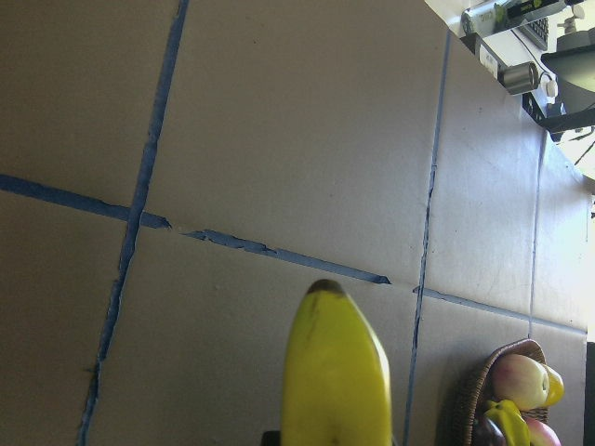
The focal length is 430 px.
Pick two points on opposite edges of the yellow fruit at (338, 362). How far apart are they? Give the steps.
Real span ≈ 3.1 cm
Opposite edges: (285, 362), (387, 362)
Span in the image = 387 − 285 = 102 px
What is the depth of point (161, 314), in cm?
33.0
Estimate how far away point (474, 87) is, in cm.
70.6
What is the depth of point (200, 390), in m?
0.351
